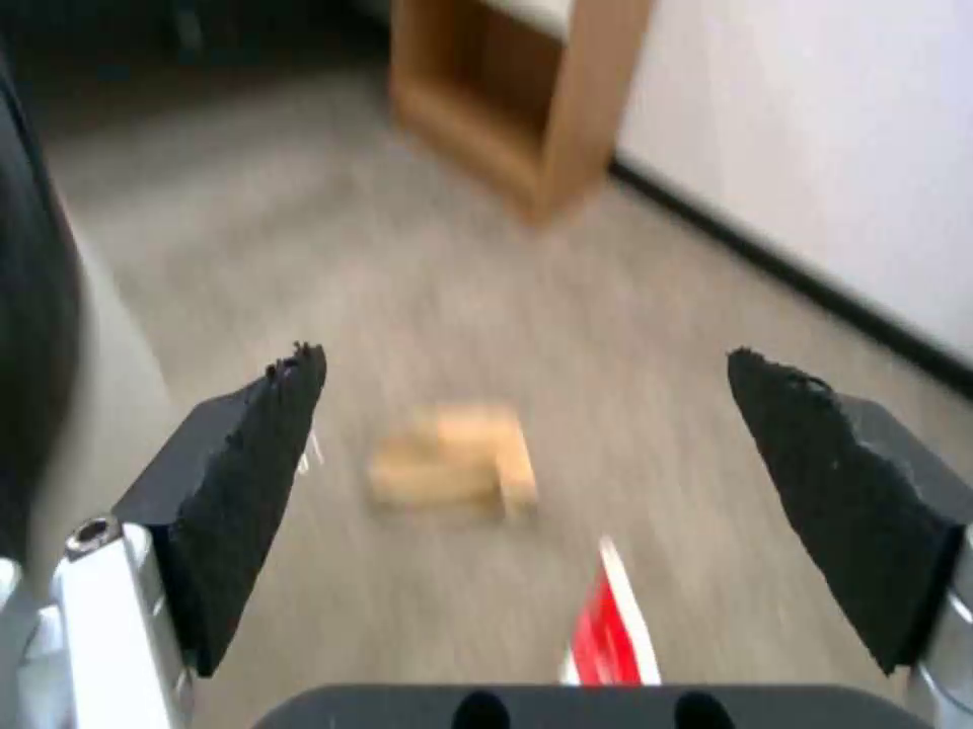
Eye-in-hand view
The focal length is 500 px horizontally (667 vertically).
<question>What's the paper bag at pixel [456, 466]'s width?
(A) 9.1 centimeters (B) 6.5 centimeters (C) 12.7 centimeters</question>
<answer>C</answer>
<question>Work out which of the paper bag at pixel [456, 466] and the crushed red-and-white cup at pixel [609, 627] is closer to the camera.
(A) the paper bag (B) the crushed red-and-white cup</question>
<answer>B</answer>
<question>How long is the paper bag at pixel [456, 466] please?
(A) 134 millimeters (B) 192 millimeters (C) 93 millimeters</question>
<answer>B</answer>
